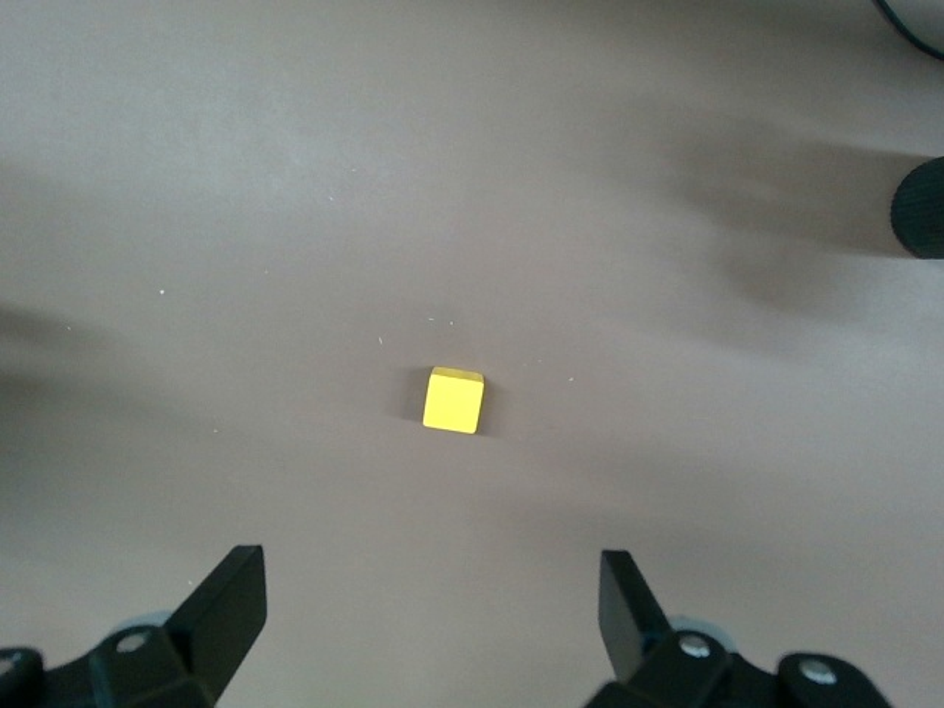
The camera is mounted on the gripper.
[request] Looking at this photo, what's the depth of the yellow block? In centimeters, please. Reply in plain English.
[reply] The yellow block has a depth from the camera of 52.2 cm.
